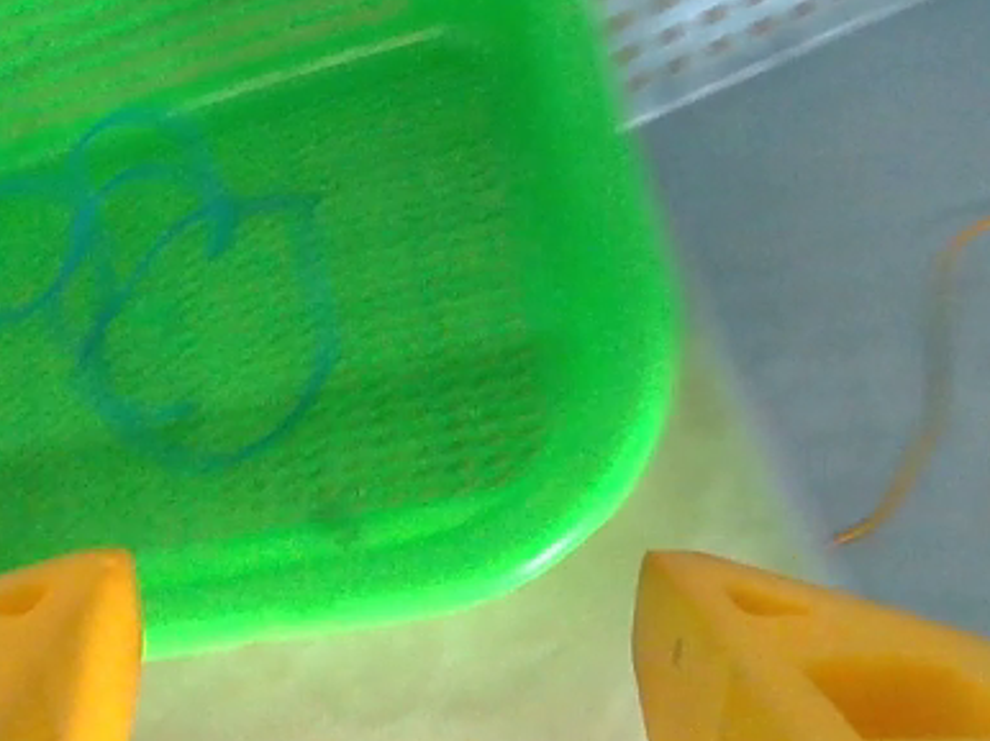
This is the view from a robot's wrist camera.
What lateral offset separates the green basket at (152,262) from the gripper's fingertips in cm? A rough figure will do. Positive means right.
Answer:
-9
In gripper-forward terms, how far away is the green basket at (152,262) from the tips in cm? A rough figure will do.
Answer:
29
